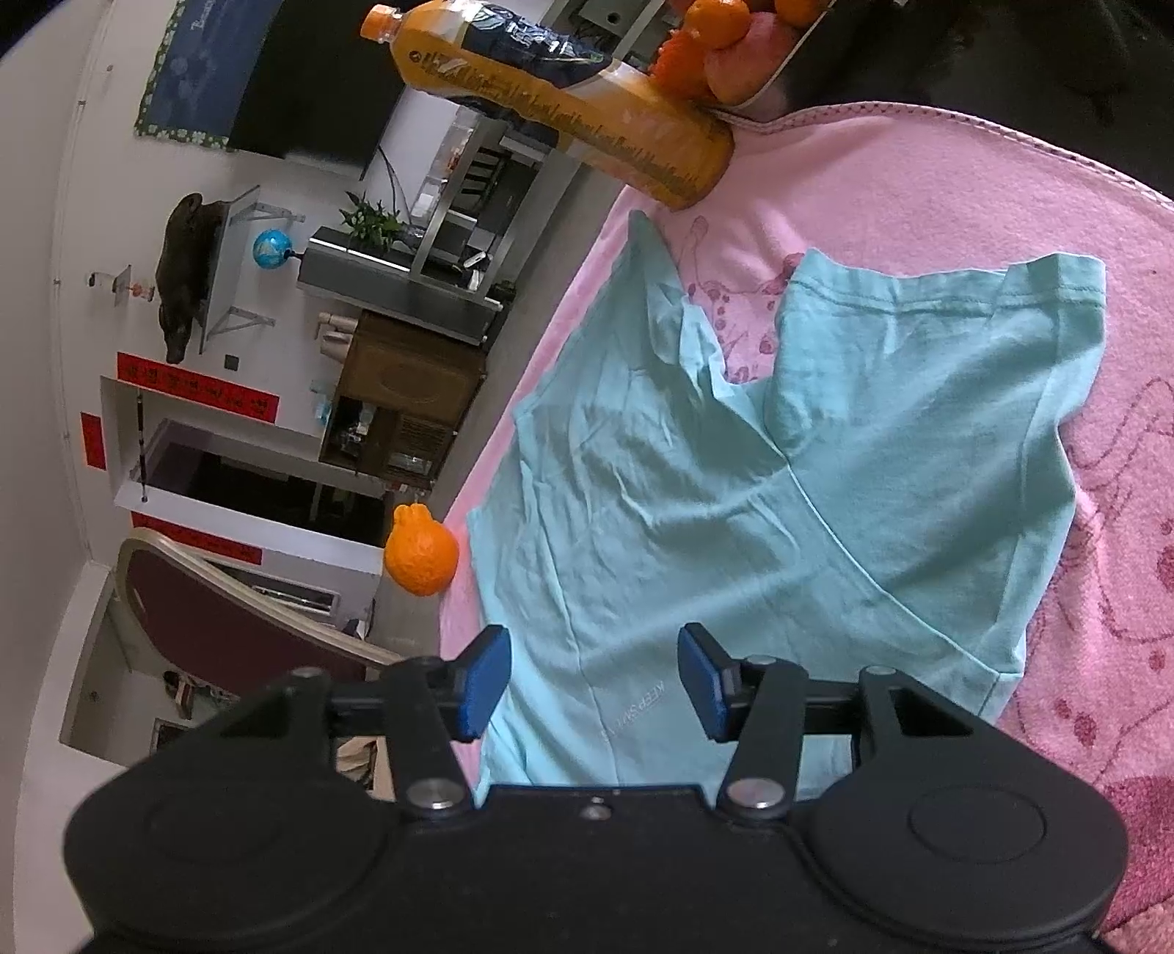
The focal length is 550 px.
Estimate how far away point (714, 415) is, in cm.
28.3
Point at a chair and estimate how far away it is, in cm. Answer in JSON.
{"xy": [219, 609], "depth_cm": 58.0}
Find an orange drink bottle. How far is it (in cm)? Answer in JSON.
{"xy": [573, 96], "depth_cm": 29.8}
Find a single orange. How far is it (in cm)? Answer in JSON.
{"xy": [420, 551], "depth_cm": 62.8}
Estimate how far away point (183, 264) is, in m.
1.630
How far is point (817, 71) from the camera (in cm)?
25.0
